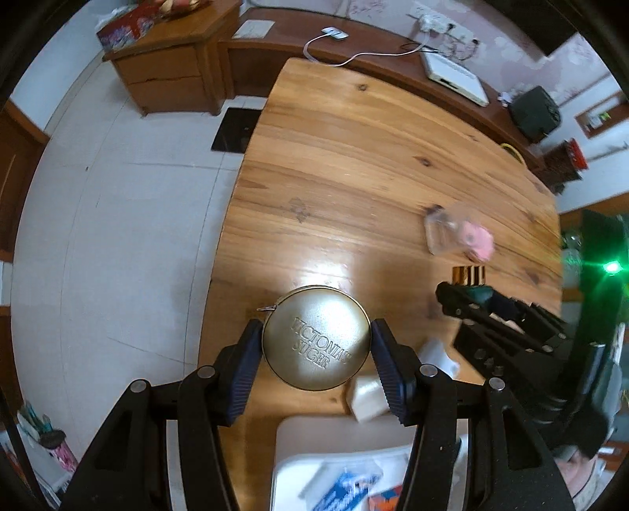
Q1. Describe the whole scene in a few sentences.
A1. A black gripper holds a round gold-coloured tin with raised lettering above a light wooden table, while a second black gripper on the right is near a small black-and-gold striped item. A clear container with something pink in it is on the table, and a white tray with a blue-and-white package is at the bottom. Behind are a pale tiled floor, wooden furniture and a white device with cables on a shelf.

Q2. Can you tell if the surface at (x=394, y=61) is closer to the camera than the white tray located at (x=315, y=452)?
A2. No.

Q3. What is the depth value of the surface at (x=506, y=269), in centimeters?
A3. Roughly 27.8cm.

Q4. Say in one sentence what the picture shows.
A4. A black gripper holds a round gold-coloured tin over a wooden table in a room, with a second gripper at work on the right.

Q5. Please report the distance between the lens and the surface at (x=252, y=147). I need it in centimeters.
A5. Roughly 22.8cm.

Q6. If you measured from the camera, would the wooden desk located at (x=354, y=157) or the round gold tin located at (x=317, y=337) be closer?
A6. The round gold tin.

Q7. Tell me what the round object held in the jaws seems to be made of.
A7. Gold-coloured metal

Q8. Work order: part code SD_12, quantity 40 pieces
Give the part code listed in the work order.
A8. SD_12

